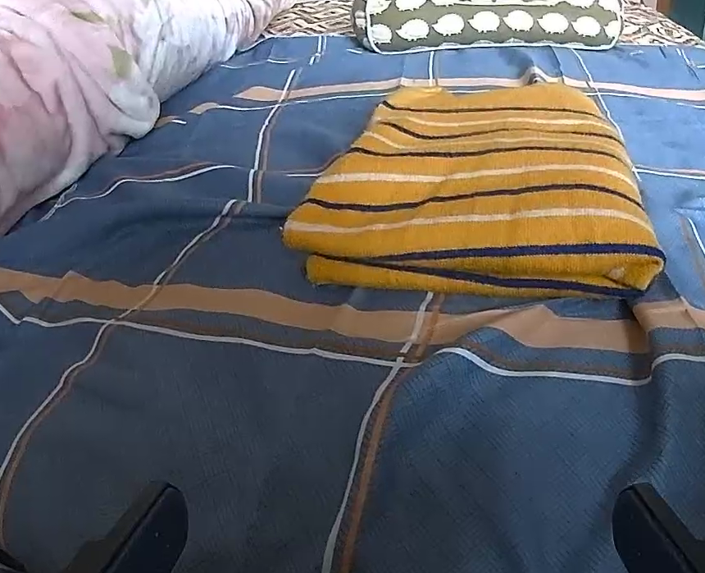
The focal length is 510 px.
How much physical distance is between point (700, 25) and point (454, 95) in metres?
3.154

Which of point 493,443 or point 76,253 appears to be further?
point 76,253

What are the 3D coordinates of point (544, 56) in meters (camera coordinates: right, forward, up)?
(0.253, 0.603, 0.322)

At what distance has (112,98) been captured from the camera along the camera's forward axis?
0.466m

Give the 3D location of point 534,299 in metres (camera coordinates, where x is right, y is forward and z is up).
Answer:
(0.100, 0.263, -0.006)

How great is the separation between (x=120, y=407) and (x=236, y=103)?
0.451m

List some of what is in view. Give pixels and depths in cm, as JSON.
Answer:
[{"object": "blue checked bedspread", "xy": [488, 445], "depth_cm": 19.4}]

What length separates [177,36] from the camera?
582 millimetres

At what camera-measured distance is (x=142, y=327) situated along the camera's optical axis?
280 millimetres

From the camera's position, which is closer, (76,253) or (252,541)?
(252,541)

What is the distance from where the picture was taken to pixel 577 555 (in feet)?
0.508

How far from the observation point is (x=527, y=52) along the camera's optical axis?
61.9 cm

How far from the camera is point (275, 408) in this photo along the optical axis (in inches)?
8.51

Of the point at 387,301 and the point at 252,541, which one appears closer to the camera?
the point at 252,541

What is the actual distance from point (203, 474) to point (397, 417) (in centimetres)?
8.6

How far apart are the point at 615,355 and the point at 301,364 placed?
0.155 meters

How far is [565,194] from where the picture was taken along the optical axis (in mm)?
248

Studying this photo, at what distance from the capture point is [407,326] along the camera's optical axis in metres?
0.256
